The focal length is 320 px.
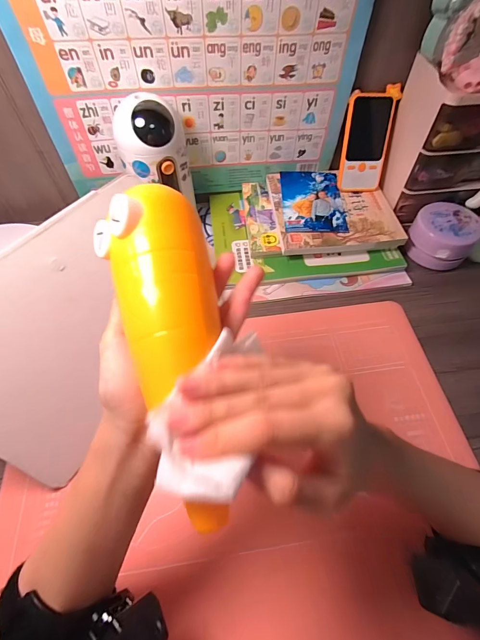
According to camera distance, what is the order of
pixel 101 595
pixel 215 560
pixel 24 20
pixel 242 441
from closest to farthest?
pixel 242 441 < pixel 101 595 < pixel 215 560 < pixel 24 20

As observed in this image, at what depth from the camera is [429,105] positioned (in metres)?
0.374

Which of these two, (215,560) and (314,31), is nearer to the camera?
(215,560)

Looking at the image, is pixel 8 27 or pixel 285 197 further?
pixel 285 197

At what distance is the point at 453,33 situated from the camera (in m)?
0.341

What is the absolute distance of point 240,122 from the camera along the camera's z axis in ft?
1.424

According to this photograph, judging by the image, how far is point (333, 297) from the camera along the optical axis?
43.1 centimetres

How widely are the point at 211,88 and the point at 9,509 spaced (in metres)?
0.505

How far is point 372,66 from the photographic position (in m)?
0.405

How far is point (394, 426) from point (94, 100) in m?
0.516

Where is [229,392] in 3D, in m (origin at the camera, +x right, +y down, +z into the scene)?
(-0.005, 0.035, 0.155)

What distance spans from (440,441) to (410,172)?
334mm

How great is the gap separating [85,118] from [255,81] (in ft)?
0.714

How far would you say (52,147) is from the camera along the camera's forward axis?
435 mm

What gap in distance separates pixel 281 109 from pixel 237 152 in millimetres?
82

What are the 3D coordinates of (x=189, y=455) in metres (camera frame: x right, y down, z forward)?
(-0.023, 0.062, 0.147)

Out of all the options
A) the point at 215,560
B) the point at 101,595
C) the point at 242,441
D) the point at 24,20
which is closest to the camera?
the point at 242,441

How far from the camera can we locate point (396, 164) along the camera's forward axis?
456mm

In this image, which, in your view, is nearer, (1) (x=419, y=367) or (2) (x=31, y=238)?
(2) (x=31, y=238)

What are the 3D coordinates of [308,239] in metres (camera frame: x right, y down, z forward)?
(0.092, -0.108, 0.432)

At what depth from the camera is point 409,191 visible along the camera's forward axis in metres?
0.444

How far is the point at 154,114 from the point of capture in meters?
0.366

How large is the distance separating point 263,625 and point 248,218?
0.448 meters
